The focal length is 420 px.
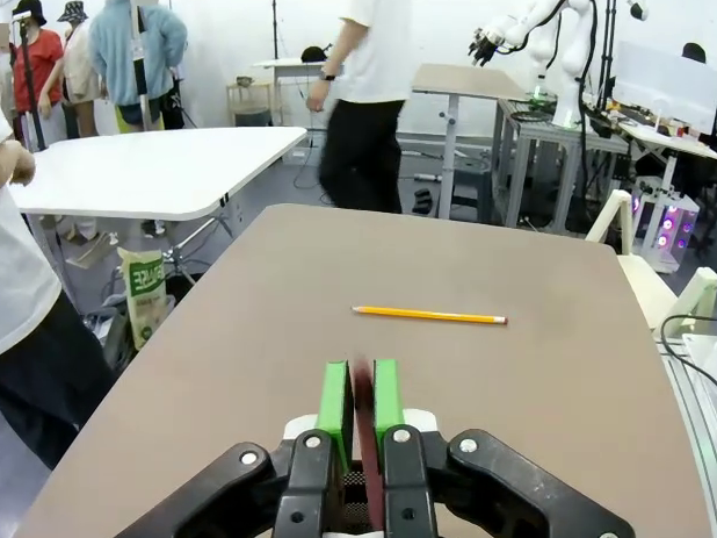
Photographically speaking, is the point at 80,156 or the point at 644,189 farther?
the point at 644,189

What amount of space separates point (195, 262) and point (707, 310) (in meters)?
2.313

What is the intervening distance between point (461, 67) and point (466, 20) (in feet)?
4.110

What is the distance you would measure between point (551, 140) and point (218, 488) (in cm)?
215.9

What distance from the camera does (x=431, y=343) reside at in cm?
44.5

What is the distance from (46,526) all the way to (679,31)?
4.686 metres

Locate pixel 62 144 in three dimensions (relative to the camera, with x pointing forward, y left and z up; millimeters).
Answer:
(1299, 1148, 485)

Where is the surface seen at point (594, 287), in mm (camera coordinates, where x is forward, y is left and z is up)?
(528, -331, -25)

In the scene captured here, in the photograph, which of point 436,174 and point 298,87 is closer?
point 436,174

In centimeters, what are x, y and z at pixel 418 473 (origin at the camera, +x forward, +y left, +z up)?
(9.1, -1.4, -4.8)

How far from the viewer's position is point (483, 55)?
2018 millimetres

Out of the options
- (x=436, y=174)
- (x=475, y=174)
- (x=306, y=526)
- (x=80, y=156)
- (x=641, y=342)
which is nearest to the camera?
(x=306, y=526)

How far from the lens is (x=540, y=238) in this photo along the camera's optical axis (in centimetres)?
63.7

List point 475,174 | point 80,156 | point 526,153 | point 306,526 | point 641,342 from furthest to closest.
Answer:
point 475,174
point 526,153
point 80,156
point 641,342
point 306,526

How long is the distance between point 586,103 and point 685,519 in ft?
8.311

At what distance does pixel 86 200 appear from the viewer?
0.796 m

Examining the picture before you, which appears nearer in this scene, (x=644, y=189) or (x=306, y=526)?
(x=306, y=526)

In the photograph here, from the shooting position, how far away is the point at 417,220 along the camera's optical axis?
68.4 cm

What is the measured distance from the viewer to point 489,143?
390.2cm

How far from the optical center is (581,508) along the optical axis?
72 millimetres

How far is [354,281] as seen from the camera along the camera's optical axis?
1.765ft

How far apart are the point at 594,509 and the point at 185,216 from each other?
2.485 ft

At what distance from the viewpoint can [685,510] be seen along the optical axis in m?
0.247
